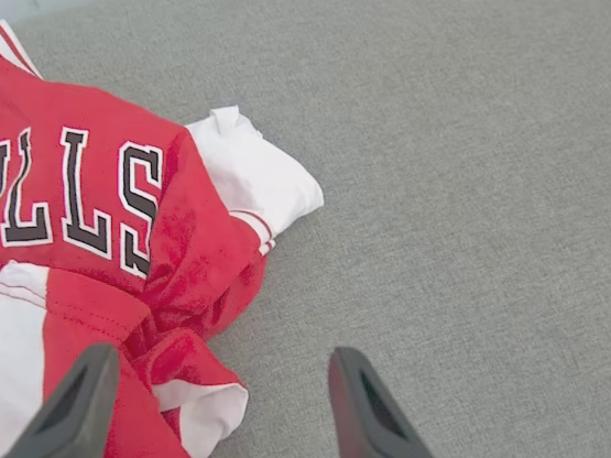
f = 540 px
depth at the clothing @ (55, 219) (cm): 21
distance camera to the seat @ (571, 219) (cm): 33
sensor-to-pixel (609, 324) distance (cm): 30
the seat @ (571, 219) ↔ pixel (24, 346) distance (cm): 30
pixel (30, 335) to the clothing @ (55, 219) dist (cm): 6
farther of pixel (30, 335) and pixel (264, 121): pixel (264, 121)
spatial distance pixel (106, 156) to pixel (609, 324) (cm): 27
